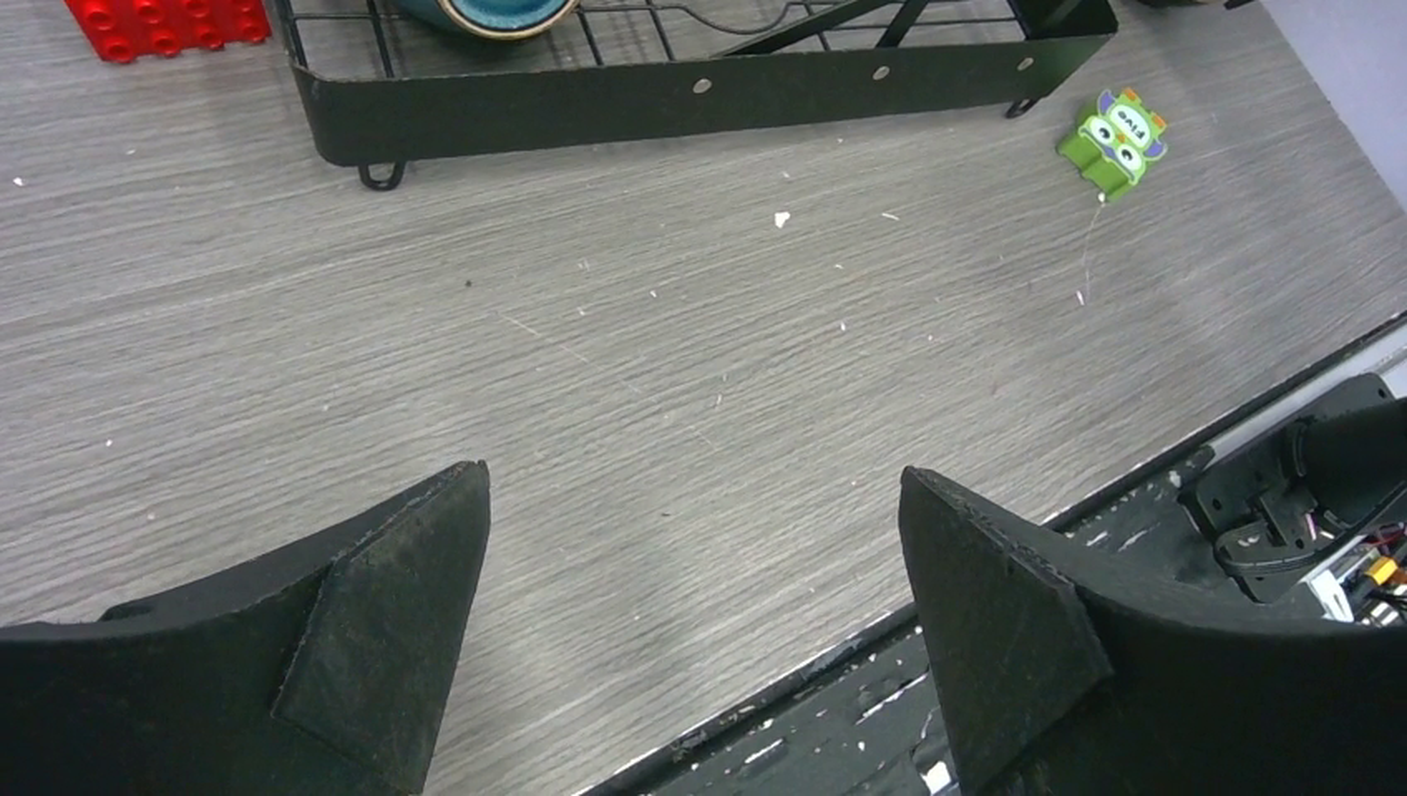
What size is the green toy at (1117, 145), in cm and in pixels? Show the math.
Real size ≈ 4.9 cm
Edges: (1084, 114), (1143, 169)
Apparent size = sqrt((1143 - 1084)^2 + (169 - 114)^2) = 81 px
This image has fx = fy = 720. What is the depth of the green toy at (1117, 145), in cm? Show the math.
Depth = focal length * real size / apparent size = 720 * 4.9 / 81 = 43.6 cm
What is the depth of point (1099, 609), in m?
0.077
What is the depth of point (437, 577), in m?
0.119
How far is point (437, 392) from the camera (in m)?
0.283
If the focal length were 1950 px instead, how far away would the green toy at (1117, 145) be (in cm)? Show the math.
Depth = focal length * real size / apparent size = 1950 * 4.9 / 81 = 118.0 cm
